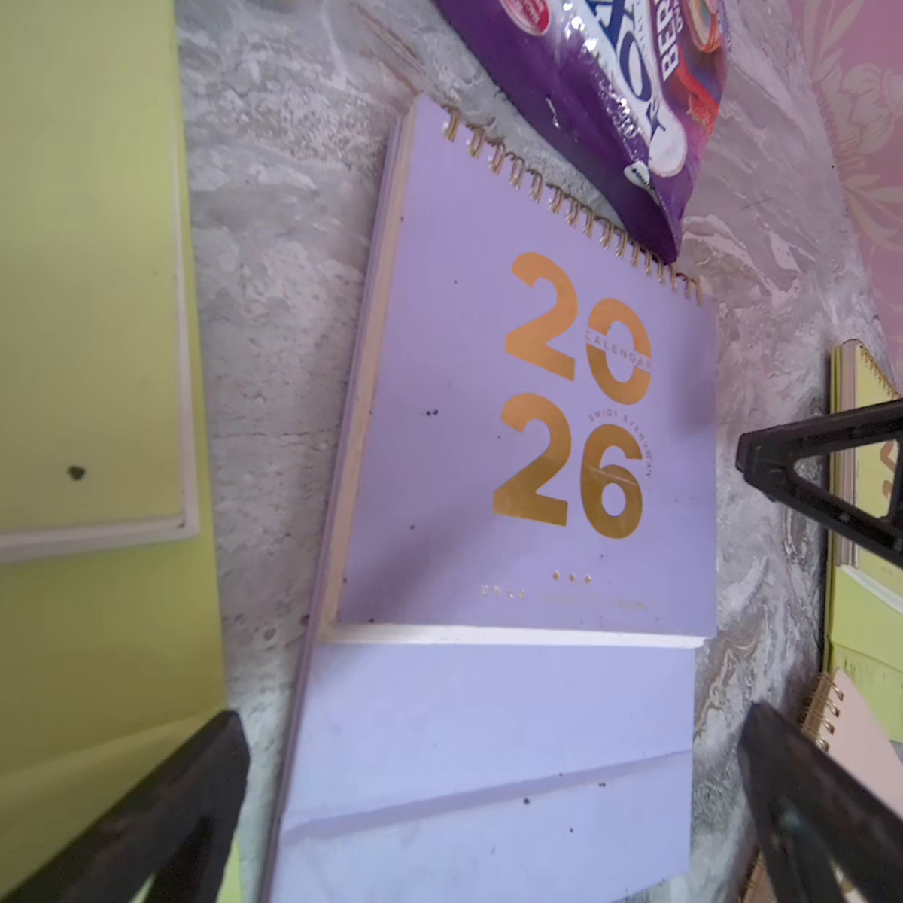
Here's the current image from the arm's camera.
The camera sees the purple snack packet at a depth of 16.9 centimeters.
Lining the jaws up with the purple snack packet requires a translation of 3.8 centimeters to the right and 11.6 centimeters up.
